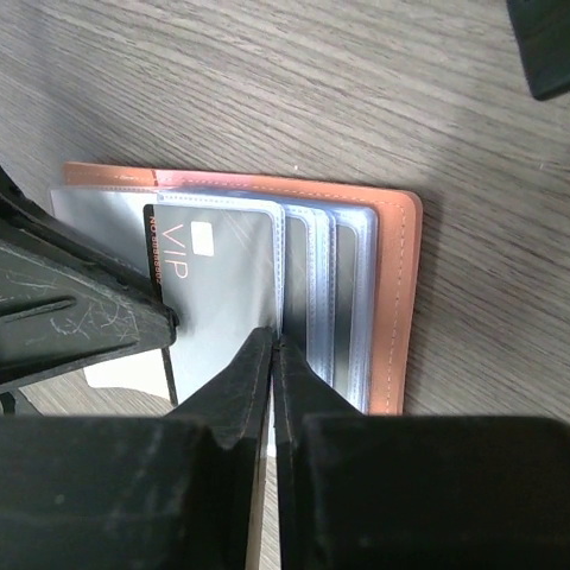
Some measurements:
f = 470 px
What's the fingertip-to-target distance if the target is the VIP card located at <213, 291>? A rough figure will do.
approx 27 millimeters
